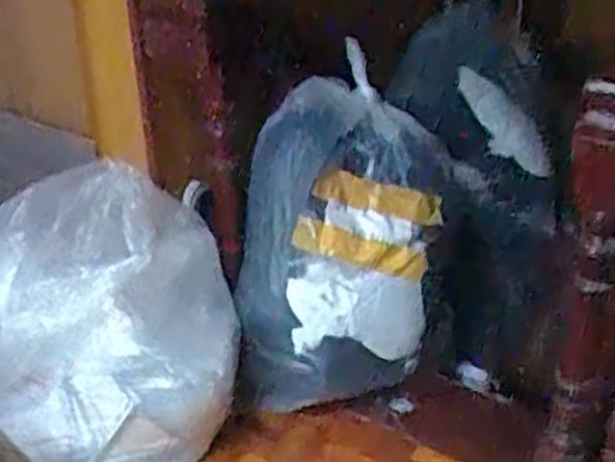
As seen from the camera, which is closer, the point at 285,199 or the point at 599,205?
the point at 599,205

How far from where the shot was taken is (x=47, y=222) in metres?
1.53

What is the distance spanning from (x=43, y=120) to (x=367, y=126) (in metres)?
0.81

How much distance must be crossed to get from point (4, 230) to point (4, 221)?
18 mm

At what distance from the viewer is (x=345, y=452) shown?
1.75 meters

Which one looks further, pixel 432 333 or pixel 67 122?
pixel 67 122

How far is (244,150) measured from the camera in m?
1.75

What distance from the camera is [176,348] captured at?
1.60m

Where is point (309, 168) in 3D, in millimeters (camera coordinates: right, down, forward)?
(3, -130, 1714)

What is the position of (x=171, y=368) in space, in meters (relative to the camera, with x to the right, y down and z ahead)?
(-0.257, 0.261, 1.584)

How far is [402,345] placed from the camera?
180.2 cm

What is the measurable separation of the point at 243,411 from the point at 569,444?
703 mm

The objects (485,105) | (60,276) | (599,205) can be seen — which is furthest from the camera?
(485,105)

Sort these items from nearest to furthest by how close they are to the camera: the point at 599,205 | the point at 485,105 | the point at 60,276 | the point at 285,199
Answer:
the point at 599,205 < the point at 60,276 < the point at 285,199 < the point at 485,105

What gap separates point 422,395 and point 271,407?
13.22 inches

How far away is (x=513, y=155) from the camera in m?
2.04

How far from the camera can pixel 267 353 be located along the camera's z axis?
1.80 metres

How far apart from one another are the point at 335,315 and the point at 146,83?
0.63m

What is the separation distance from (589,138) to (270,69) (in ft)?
2.72

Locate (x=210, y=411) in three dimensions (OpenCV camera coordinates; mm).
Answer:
(-190, 354, 1637)

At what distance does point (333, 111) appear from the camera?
184.0 centimetres

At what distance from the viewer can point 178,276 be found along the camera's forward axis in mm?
1684

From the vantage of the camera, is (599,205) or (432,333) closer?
(599,205)
